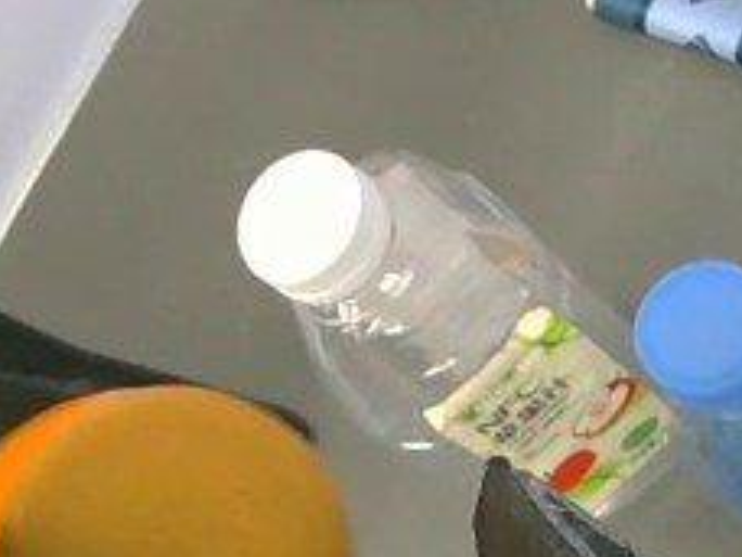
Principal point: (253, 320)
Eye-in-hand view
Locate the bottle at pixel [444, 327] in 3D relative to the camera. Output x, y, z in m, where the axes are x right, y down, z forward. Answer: (0.055, 0.002, 0.370)
